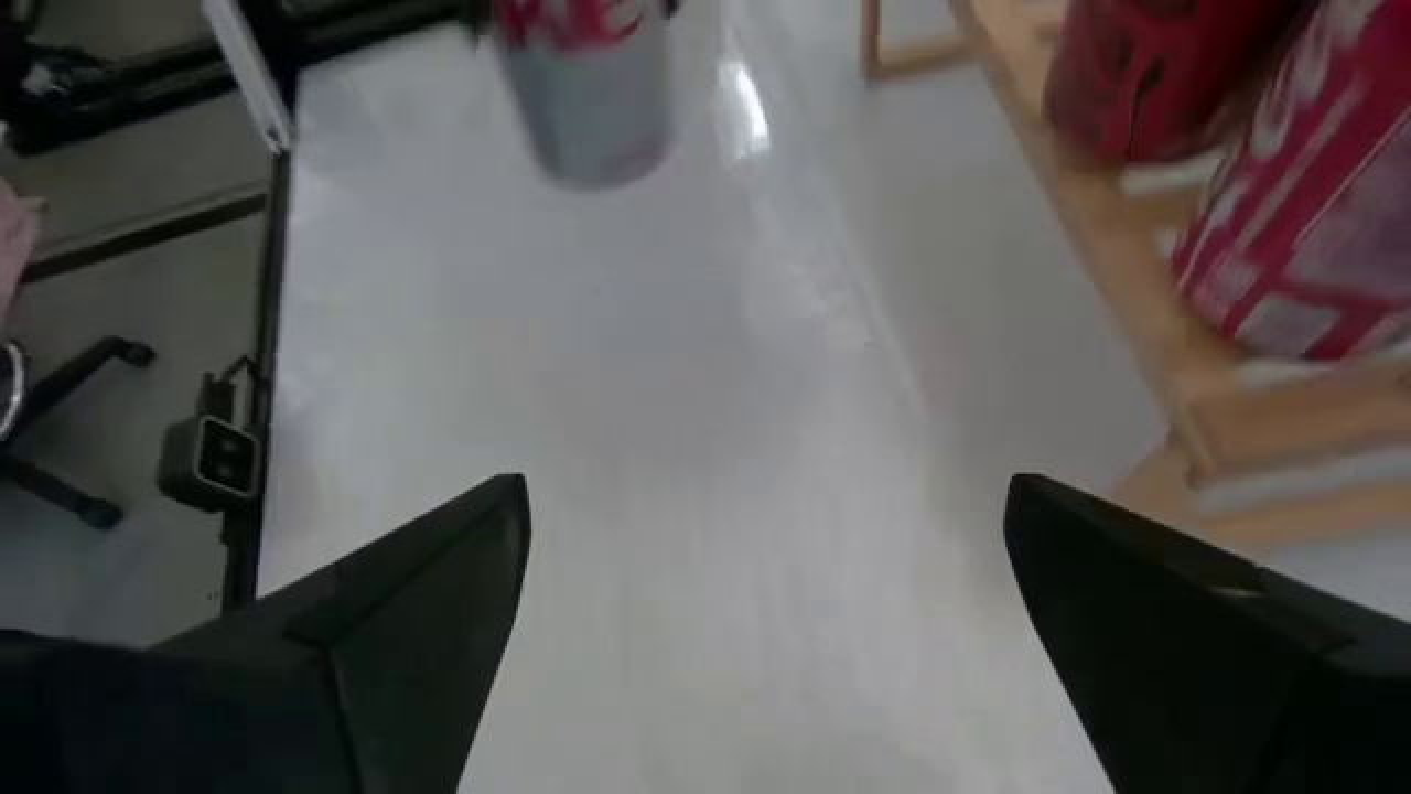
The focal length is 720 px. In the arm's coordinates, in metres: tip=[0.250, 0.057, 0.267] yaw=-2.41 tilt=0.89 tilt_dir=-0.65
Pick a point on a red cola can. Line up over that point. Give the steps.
Red cola can: pixel (1295, 241)
Going straight down, the gripper lands at: (853, 713)
Gap right in the image ≈ 0.124 m
Gap up in the image ≈ 0.082 m
Image right, in the arm's axes = (cos(yaw), sin(yaw)) = (cos(-2.41), sin(-2.41)) = (-0.744, -0.668)
Image up, in the arm's axes = (-sin(yaw), cos(yaw)) = (0.668, -0.744)
Move = gap right · image right + gap up · image up = 0.124 · (-0.744, -0.668) + 0.082 · (0.668, -0.744) = (-0.037, -0.144) m
New position = tip + move = (0.250, 0.057) + (-0.037, -0.144) = (0.213, -0.087) m
Distance to move = √((-0.037)² + (-0.144)²) = 0.149 m
Lined up before moving (within 0.02 m)? 0.149 ≥ 0.02, so no
